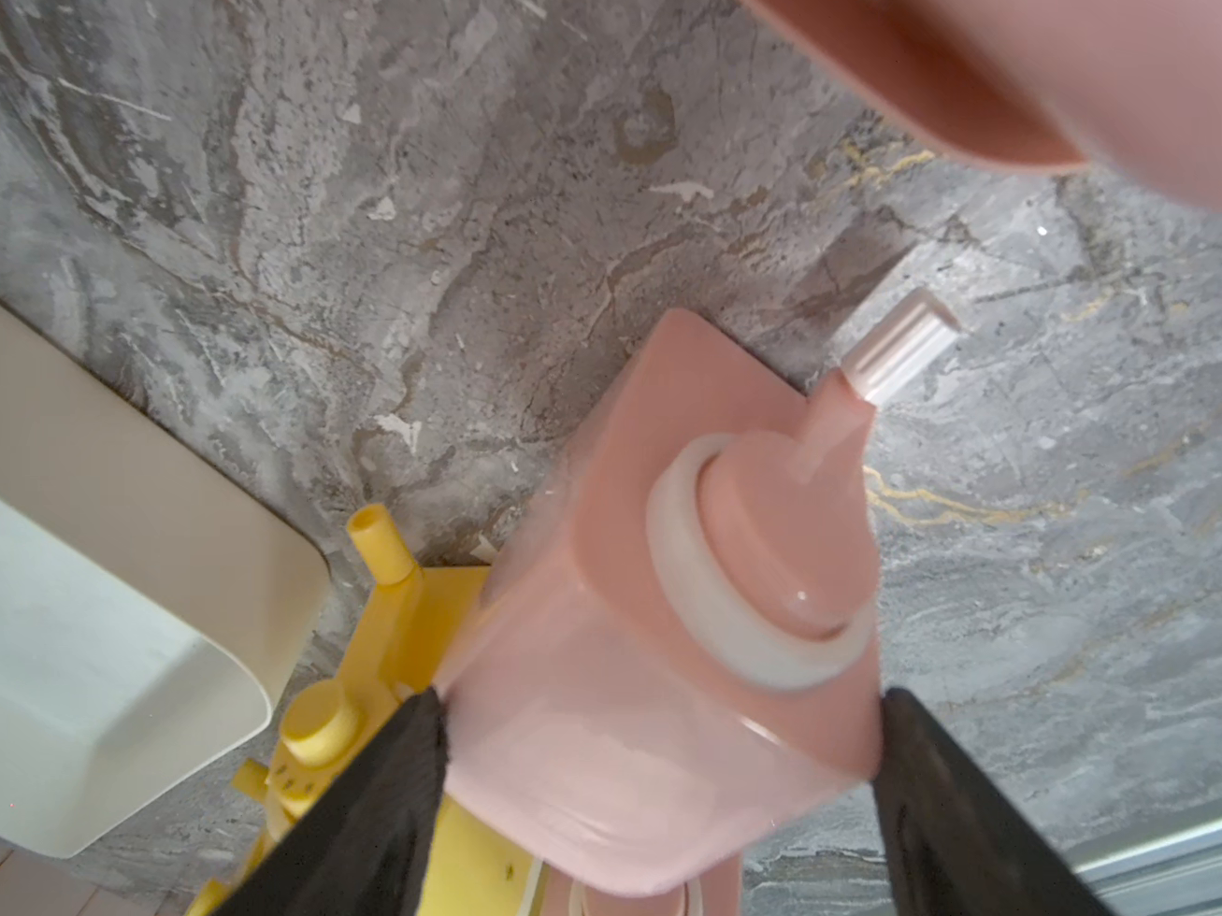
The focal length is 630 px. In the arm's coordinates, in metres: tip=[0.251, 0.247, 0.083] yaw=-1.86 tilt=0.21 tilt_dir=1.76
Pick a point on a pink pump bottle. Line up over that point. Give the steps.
Pink pump bottle: pixel (657, 679)
Going straight down, the gripper lands at: (666, 729)
Error right in the picture ~ 0.000 m
Error up in the picture ~ 0.021 m
Picture right, in the arm's axes = (cos(yaw), sin(yaw)) = (cos(-1.86), sin(-1.86)) = (-0.285, -0.958)
Picture up, in the arm's axes = (-sin(yaw), cos(yaw)) = (0.958, -0.285)
Move = error right * picture right + error up * picture up = 0.000 * (-0.285, -0.958) + 0.021 * (0.958, -0.285) = (0.020, -0.006) m
Goal = tip + move = (0.251, 0.247) + (0.020, -0.006) = (0.271, 0.241) m
Distance to move = sqrt(0.020**2 + (-0.006)**2) = 0.021 m
Lined up before the move (within 0.02 m)? 0.021 >= 0.02, so no
